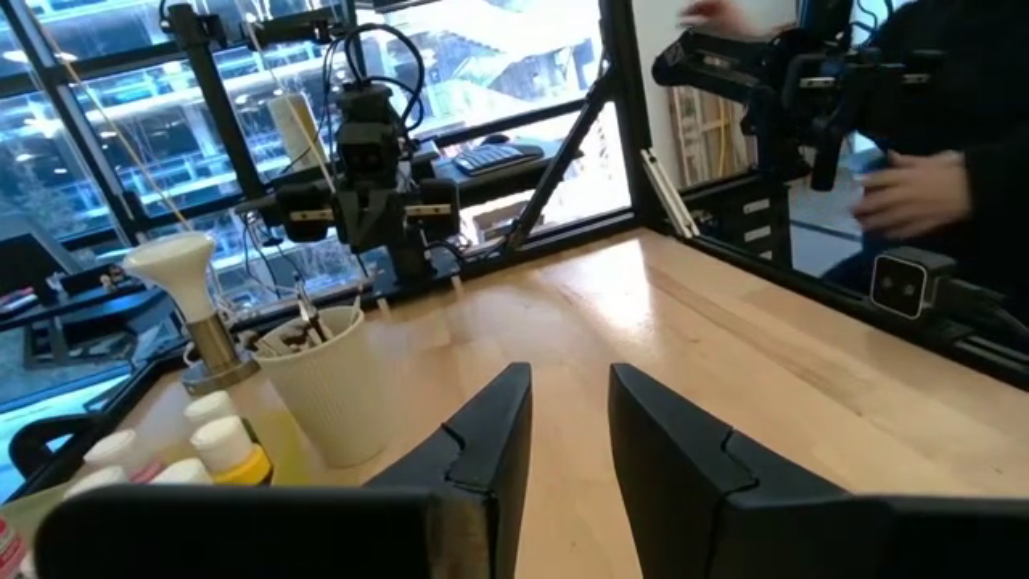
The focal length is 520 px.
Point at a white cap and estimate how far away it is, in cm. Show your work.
Location: (222, 444)
Edges: (211, 422), (233, 466)
Size in pixels = sqrt((233 - 211)**2 + (466 - 422)**2) = 49 px
True size ~ 2.9 cm
Depth = focal length * true size / size in pixels = 520 * 2.9 / 49 = 30.8 cm
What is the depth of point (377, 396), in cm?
41.2
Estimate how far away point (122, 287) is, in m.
1.785
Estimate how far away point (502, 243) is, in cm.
78.8
